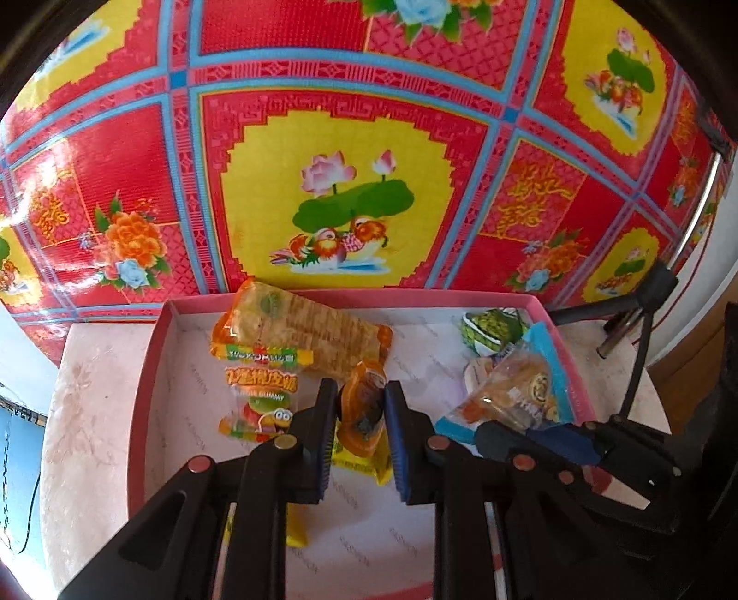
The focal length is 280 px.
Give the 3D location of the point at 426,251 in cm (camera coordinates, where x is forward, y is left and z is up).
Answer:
(16.4, -4.0, 3.6)

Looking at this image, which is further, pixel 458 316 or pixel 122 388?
pixel 458 316

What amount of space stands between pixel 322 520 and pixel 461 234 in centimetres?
17.7

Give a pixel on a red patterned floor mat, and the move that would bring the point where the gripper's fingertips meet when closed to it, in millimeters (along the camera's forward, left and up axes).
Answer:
(346, 185), offset (-6, 6, 94)

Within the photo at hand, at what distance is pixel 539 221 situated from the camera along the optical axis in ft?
0.50

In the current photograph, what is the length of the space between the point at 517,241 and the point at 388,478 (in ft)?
0.54

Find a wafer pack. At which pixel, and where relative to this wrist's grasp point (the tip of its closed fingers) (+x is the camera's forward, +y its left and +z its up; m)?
(300, 328), offset (0.019, 0.031, 0.026)

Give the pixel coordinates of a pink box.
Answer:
(152, 365)

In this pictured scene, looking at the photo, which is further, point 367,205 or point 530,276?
point 530,276

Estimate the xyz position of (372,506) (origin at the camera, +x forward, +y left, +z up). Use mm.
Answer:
(124, -7, -103)

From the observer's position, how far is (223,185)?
11.3cm

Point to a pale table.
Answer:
[88,416]

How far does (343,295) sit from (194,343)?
10.5cm

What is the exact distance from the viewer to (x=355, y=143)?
0.11m

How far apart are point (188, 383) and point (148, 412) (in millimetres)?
36

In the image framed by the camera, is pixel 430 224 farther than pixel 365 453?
Yes

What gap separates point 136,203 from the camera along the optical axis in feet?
0.35

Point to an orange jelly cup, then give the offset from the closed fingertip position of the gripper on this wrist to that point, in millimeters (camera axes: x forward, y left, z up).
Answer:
[362,402], offset (-20, -2, -2)

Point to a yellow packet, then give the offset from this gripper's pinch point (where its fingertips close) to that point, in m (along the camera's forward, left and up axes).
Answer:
(377, 465), offset (-0.004, -0.009, -0.042)

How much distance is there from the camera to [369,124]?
0.10 metres

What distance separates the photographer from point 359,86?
0.287ft

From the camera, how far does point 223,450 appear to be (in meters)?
0.13

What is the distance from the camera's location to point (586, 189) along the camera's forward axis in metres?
0.13
